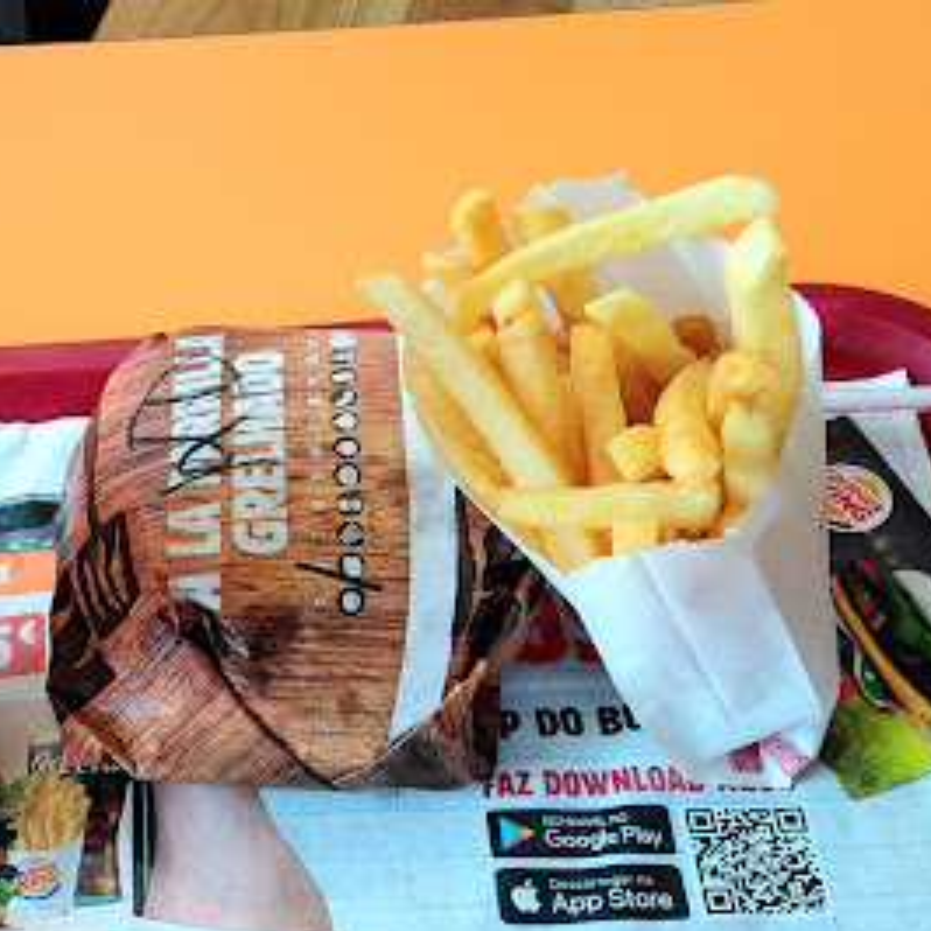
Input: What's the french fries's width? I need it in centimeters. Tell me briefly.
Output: Close to 8.0 cm.
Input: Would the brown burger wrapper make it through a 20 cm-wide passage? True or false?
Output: true
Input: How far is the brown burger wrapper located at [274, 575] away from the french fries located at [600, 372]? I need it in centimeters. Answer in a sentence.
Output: I get 7.9 cm.
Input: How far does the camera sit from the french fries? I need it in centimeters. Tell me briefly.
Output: Depth: 44.4 cm.
